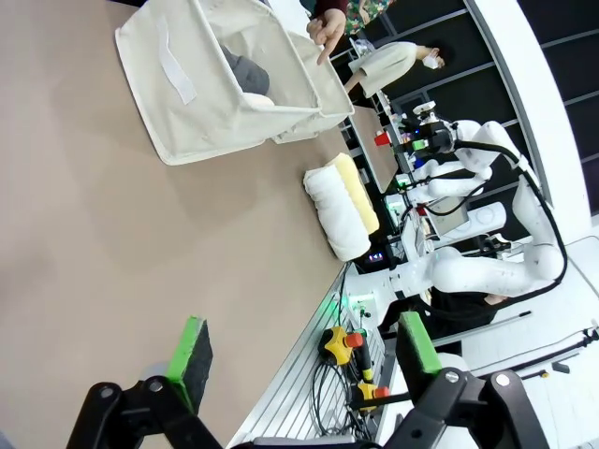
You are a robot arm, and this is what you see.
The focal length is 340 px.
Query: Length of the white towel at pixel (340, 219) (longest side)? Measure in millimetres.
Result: 207 mm
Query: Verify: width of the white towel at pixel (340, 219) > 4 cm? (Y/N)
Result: Y
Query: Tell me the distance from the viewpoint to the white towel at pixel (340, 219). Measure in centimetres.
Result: 71.3 cm
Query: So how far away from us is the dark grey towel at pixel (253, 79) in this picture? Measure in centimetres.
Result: 52.4 cm
